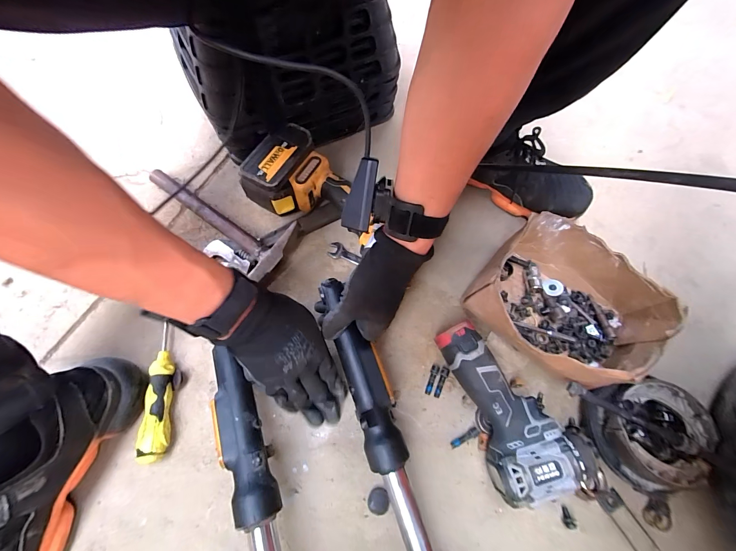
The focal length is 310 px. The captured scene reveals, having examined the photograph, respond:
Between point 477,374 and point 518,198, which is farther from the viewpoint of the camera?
point 518,198

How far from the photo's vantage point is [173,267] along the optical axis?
223 mm

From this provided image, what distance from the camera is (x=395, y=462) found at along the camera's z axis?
320 millimetres

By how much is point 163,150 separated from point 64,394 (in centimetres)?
44.2

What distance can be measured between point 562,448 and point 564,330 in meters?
0.157

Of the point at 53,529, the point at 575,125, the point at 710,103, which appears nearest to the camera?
the point at 53,529

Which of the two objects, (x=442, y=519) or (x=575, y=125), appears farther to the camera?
(x=575, y=125)

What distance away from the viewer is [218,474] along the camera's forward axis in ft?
1.173

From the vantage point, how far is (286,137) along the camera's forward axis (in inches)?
17.89

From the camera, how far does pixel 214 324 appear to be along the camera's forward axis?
0.863 feet

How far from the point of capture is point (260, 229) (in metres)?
0.489

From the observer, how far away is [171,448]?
0.364 m

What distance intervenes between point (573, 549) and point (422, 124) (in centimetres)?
47.9

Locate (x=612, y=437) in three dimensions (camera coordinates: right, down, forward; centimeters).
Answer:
(27.3, 18.1, 35.0)

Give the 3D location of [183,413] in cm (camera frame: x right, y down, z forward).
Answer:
(-22.6, 16.8, 38.2)

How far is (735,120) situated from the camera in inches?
25.78

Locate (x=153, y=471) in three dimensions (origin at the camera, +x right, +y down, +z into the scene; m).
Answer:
(-0.243, 0.222, 0.354)

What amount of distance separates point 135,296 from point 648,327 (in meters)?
0.531

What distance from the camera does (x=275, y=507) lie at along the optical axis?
0.303 metres

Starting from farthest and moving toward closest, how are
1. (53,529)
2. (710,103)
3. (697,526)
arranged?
(710,103)
(697,526)
(53,529)

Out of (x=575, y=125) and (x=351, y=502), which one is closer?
(x=351, y=502)

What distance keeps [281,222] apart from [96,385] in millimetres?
297

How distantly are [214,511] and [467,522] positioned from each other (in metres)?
0.281
